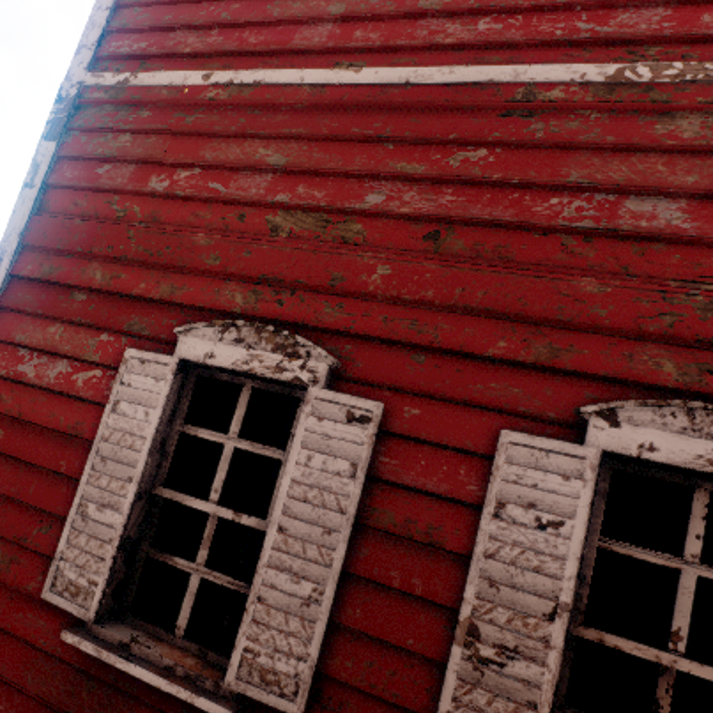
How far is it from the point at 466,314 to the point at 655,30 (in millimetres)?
1596

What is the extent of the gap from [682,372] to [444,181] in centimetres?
137

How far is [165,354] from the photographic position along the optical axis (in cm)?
302

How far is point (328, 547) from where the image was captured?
245cm

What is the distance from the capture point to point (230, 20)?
363 centimetres

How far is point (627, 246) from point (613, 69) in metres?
0.90

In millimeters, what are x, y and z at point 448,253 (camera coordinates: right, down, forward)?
(427, -483, 2792)

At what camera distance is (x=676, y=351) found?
95.1 inches

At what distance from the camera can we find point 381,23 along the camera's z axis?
10.9ft

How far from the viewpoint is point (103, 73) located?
379 centimetres

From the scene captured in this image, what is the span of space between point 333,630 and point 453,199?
208 cm

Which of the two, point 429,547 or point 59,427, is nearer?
point 429,547

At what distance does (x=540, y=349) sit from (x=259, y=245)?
1530 millimetres

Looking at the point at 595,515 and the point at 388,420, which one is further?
the point at 388,420

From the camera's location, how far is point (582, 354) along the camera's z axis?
2489 millimetres

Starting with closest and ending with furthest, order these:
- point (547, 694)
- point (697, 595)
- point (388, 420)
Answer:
point (547, 694)
point (388, 420)
point (697, 595)

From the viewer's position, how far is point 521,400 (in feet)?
8.16

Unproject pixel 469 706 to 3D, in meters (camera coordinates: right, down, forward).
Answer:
(0.43, 1.34, 2.15)

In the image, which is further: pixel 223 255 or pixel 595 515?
pixel 223 255

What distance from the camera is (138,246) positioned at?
327cm

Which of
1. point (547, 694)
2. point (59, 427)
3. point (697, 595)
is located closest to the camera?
point (547, 694)

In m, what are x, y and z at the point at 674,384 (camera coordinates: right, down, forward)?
(1.24, 0.12, 2.36)

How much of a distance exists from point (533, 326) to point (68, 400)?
2.51m
